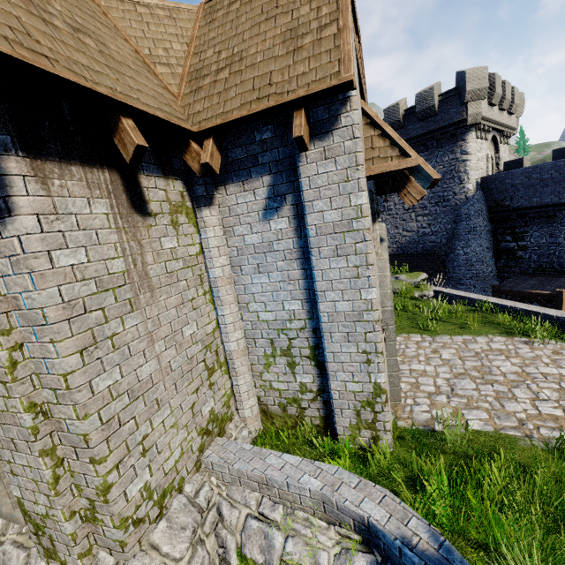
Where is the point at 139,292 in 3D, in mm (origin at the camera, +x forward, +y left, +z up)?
(3941, 2001, -142)

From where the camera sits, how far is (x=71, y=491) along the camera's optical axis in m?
3.47

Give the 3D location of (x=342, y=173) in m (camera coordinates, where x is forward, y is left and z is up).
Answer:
(4.25, -0.90, 1.64)

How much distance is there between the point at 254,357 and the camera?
5816 mm

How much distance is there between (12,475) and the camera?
356cm

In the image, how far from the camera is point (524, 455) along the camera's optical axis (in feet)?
15.1

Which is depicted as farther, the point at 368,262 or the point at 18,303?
the point at 368,262

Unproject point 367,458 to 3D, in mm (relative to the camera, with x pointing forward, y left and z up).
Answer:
(4992, -1505, -3112)

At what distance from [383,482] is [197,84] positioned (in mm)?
7421

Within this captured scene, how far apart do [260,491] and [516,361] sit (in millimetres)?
6922

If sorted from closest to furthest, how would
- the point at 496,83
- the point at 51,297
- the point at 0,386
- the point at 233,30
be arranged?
1. the point at 51,297
2. the point at 0,386
3. the point at 233,30
4. the point at 496,83

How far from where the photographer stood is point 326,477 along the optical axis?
13.4ft

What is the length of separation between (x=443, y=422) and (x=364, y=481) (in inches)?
88.8

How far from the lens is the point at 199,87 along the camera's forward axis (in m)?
4.98

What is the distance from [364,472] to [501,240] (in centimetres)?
2305

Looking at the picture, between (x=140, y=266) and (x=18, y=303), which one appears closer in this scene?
(x=18, y=303)

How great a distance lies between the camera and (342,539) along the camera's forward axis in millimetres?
3633

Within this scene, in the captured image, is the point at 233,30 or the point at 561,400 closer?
the point at 233,30

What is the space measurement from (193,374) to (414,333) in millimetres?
7672

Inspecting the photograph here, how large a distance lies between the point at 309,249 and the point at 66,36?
406cm

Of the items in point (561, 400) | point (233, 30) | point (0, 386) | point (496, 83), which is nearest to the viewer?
point (0, 386)

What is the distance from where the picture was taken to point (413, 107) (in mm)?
21234

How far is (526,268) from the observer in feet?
66.1
